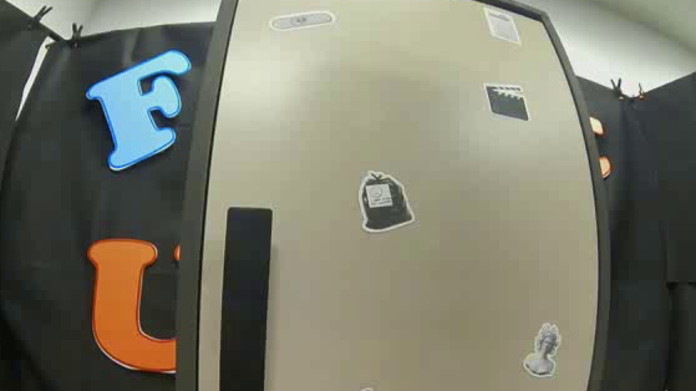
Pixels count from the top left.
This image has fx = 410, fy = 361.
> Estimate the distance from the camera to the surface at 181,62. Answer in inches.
34.1 inches.
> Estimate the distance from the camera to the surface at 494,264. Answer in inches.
10.9 inches.
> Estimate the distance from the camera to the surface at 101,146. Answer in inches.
31.1 inches.
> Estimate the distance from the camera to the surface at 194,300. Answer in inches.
9.1 inches.
